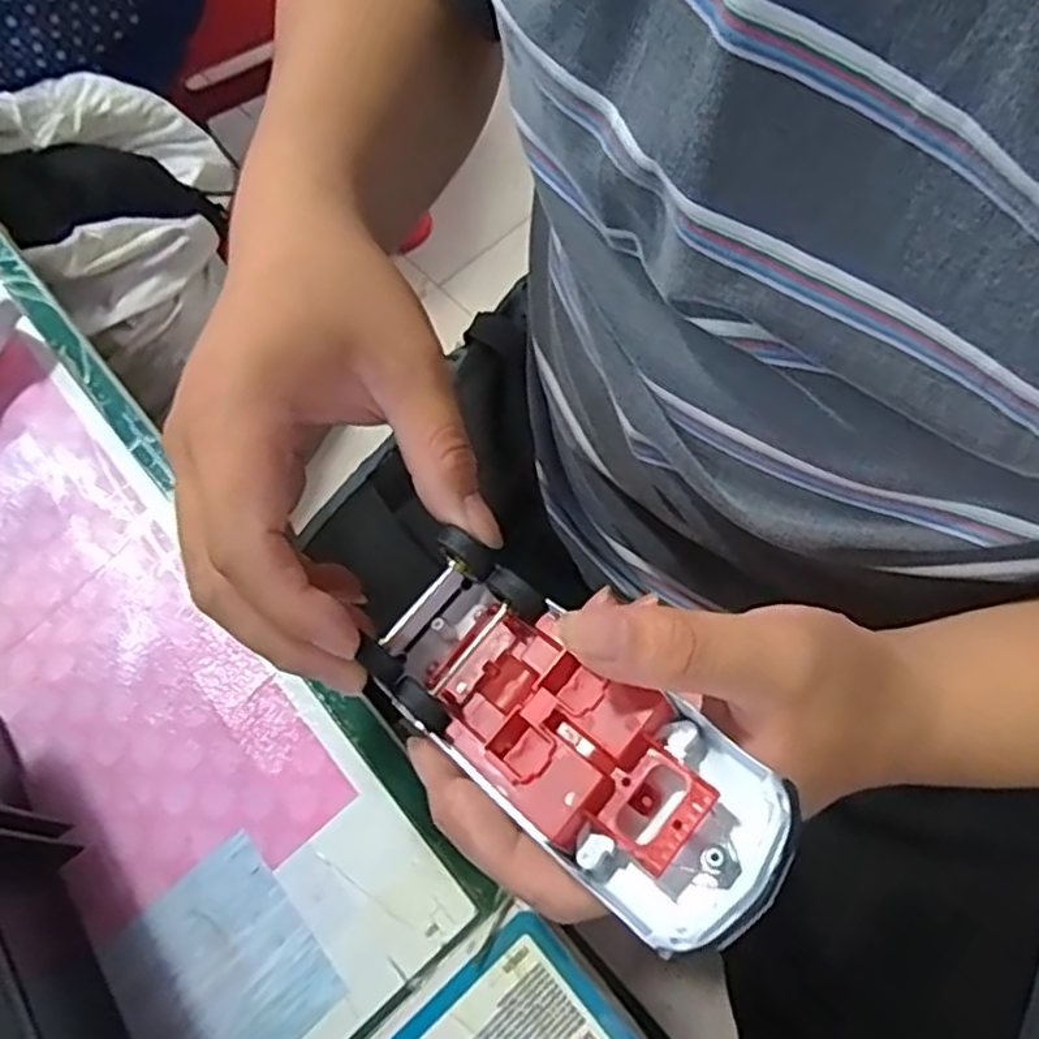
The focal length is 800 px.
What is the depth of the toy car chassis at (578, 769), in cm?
22.5
